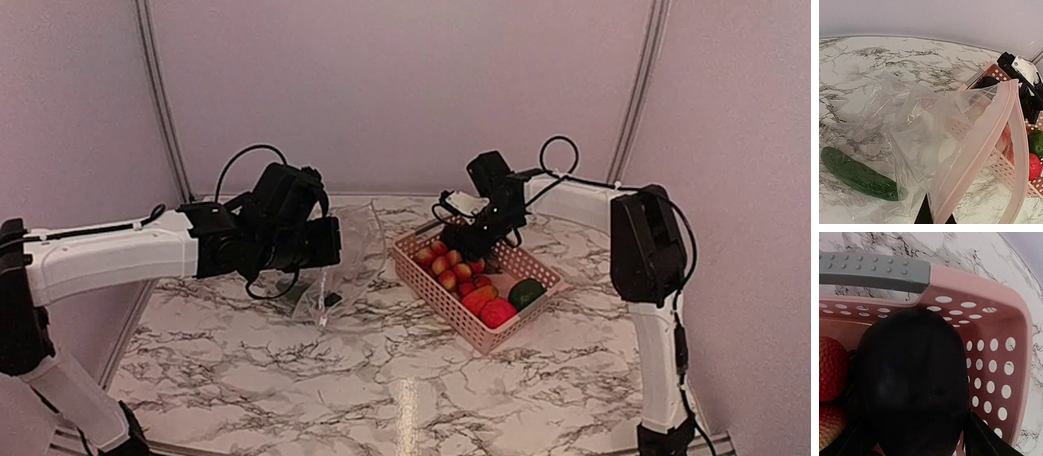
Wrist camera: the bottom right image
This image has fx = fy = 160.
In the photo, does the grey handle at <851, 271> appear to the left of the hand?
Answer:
yep
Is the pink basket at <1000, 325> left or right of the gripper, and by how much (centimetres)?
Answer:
right by 5.7 centimetres
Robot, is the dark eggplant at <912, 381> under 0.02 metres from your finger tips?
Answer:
nope
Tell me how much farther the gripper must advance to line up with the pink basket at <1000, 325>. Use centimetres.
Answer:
2.8 centimetres
